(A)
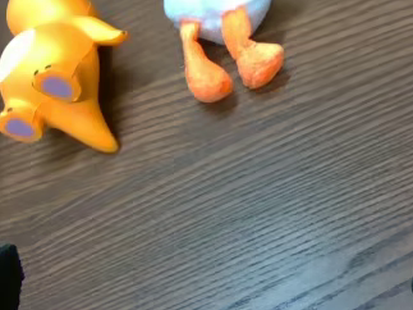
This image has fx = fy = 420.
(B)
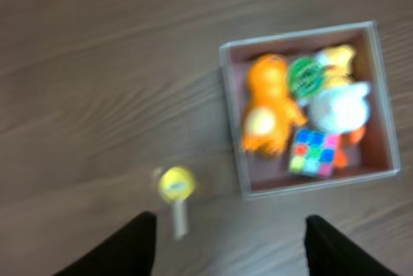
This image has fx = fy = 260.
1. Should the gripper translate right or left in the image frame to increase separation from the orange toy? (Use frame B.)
left
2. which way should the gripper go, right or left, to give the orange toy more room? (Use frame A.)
right
